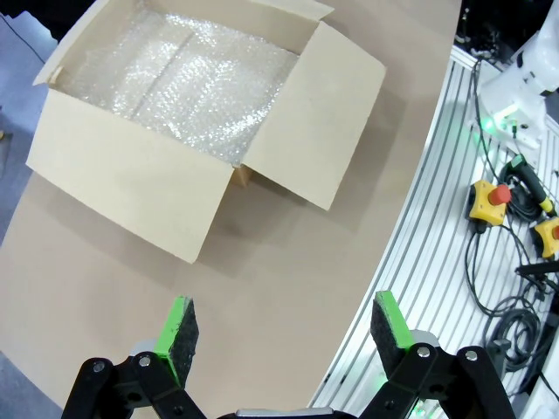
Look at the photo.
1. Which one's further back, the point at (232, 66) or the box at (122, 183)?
The point at (232, 66)
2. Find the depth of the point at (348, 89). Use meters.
Roughly 0.401 m
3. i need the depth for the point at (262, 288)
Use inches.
Roughly 17.1 in
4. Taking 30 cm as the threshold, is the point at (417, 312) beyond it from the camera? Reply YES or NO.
YES
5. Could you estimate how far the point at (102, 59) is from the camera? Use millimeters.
Roughly 438 mm
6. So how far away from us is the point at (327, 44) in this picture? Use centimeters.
Roughly 39.0 cm
